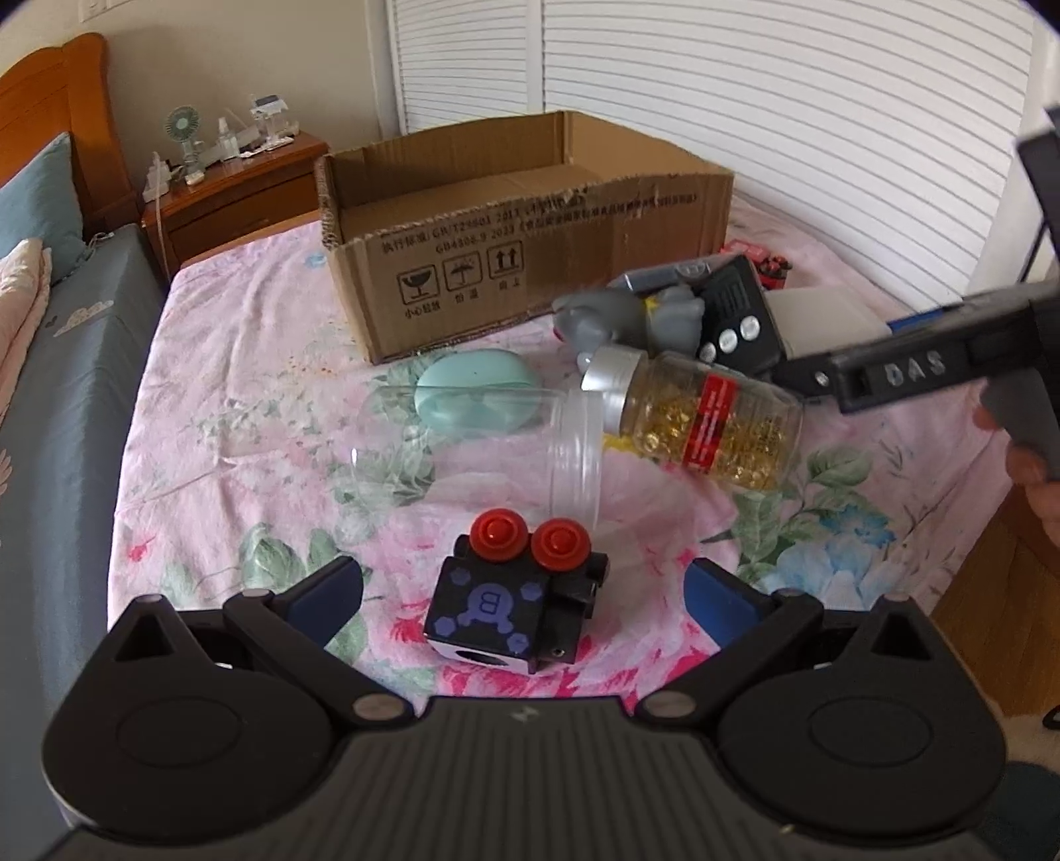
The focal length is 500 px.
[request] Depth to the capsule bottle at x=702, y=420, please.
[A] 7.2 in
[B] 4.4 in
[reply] [A]
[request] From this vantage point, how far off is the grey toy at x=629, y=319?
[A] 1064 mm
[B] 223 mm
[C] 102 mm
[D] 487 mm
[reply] [B]
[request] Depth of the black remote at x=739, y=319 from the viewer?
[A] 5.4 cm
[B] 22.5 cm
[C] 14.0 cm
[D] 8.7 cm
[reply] [B]
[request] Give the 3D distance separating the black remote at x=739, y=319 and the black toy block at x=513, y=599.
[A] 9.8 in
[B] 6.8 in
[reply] [B]
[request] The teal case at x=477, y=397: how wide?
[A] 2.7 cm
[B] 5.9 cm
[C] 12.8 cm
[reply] [B]
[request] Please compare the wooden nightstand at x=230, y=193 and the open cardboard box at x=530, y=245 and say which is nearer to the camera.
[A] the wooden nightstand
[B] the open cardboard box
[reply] [B]
